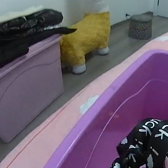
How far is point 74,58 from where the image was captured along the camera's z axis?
1428 mm

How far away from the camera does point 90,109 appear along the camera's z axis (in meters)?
0.215

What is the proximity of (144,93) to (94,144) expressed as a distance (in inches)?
7.29

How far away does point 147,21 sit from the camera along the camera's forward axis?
6.080 ft

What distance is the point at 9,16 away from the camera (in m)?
1.044

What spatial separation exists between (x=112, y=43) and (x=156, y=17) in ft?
4.509

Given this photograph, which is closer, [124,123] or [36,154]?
[124,123]

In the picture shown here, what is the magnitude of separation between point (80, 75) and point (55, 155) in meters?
1.343

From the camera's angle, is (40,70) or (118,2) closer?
(40,70)

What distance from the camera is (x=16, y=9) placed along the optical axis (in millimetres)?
1292

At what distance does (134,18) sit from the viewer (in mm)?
1901

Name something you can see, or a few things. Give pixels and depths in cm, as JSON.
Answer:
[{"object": "storage box", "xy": [17, 96], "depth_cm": 99.8}]

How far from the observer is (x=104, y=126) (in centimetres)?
23.9

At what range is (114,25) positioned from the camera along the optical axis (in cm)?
237.8

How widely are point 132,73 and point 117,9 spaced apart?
225.9 centimetres

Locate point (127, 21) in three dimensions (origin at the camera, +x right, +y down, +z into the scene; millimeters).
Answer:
(584, -954, 2499)

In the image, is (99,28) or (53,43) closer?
(53,43)

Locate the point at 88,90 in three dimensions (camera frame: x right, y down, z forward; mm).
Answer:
(12, 19, 546)
